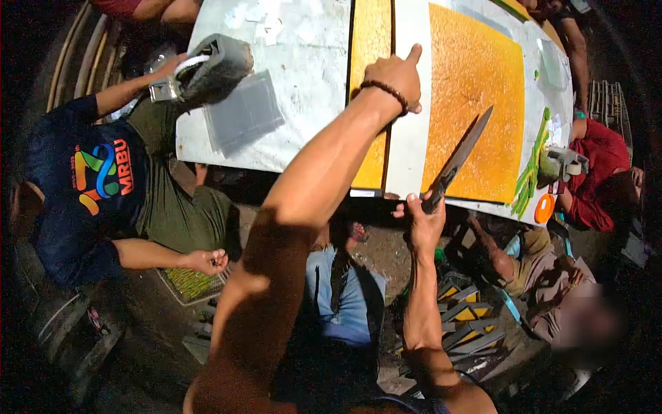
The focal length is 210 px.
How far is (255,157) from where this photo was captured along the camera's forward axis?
0.389 meters

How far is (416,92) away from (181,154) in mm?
475

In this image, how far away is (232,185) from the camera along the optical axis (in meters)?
0.892

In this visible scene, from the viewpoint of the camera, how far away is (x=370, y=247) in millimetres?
1218

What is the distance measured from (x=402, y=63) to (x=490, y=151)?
0.932 ft

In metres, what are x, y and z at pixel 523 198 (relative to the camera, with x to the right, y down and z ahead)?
(0.518, -0.020, 0.414)

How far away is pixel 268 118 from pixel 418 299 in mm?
445

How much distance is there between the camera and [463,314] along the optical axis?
0.776 m

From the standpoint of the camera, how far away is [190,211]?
0.535 metres

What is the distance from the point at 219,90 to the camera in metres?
0.328

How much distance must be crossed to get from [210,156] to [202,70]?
0.186 meters

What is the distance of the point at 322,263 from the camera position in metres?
0.670

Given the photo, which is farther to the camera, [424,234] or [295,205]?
[424,234]

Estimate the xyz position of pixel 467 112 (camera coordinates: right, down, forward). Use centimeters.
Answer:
(26.4, -18.7, 33.6)

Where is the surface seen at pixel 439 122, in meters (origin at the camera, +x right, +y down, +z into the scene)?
(0.198, -0.159, 0.347)

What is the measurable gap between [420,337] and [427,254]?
0.174 meters

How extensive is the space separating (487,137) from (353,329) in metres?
0.566

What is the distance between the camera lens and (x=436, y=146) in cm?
36.4

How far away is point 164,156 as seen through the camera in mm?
525
